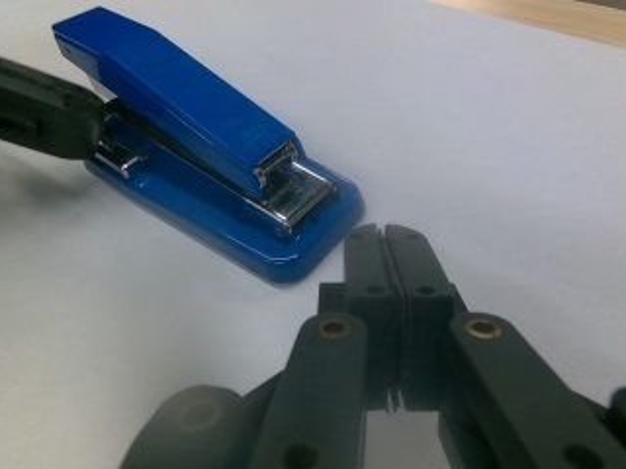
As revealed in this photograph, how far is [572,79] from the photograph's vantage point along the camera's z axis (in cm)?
20.4

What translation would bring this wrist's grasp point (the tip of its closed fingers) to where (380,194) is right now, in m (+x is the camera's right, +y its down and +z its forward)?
(0.010, -0.023, 0.059)

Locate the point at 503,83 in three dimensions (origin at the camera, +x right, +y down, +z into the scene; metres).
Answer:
(0.097, -0.077, 0.209)

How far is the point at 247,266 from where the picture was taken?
0.153m

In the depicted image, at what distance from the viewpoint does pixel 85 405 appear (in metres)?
0.130

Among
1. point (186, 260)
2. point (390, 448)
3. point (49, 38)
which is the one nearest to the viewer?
point (390, 448)

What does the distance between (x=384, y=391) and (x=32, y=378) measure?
12.0cm

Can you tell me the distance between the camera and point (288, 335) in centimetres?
13.6

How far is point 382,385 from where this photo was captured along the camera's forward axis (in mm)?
73

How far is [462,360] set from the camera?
0.194 ft

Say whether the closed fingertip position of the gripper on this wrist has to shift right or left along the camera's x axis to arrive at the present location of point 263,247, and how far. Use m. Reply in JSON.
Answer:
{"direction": "left", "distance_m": 0.034}

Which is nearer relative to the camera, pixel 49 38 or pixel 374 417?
pixel 374 417

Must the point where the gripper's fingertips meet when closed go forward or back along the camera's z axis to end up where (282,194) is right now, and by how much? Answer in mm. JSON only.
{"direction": "forward", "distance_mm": 38}

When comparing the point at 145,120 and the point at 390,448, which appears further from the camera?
the point at 145,120

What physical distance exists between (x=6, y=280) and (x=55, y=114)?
65mm

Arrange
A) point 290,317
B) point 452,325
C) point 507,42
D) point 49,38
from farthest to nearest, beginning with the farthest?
1. point 49,38
2. point 507,42
3. point 290,317
4. point 452,325

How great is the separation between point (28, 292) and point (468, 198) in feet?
0.550

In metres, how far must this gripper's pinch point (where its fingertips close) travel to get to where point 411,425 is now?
0.047

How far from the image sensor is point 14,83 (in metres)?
0.163

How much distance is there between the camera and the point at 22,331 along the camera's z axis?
15.0 cm

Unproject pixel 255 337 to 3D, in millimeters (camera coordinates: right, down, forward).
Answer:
(-18, 33, 137)

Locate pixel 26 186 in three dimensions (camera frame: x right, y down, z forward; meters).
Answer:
(-0.129, -0.022, 0.200)

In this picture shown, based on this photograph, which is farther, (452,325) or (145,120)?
(145,120)

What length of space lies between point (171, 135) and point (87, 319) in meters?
0.070

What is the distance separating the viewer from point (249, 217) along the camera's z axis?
0.153 meters

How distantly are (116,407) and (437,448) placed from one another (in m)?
0.092

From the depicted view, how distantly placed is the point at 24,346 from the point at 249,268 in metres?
0.077
